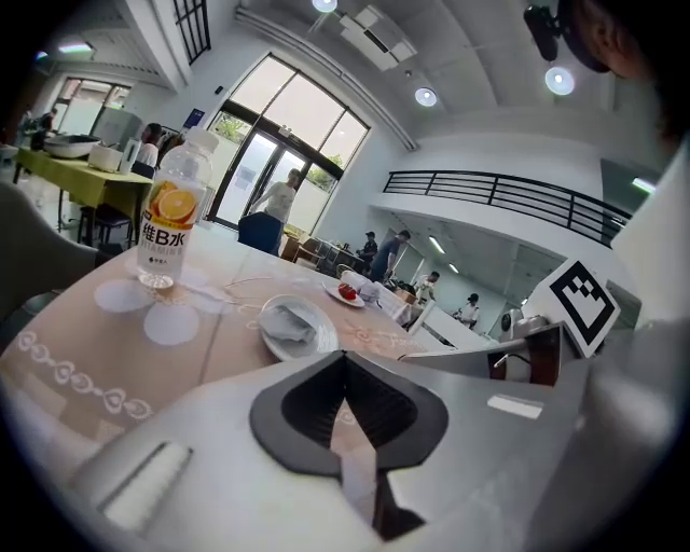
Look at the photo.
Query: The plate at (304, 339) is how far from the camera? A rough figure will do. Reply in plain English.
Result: The plate at (304, 339) sits about 0.2 meters away.
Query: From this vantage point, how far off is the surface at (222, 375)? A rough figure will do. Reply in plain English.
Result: Maybe 0.1 meters.
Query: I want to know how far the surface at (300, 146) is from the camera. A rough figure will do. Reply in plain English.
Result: Roughly 3.3 meters.
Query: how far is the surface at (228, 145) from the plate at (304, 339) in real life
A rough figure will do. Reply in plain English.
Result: The distance is about 4.4 meters.
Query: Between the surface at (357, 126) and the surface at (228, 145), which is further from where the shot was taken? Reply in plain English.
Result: the surface at (357, 126)
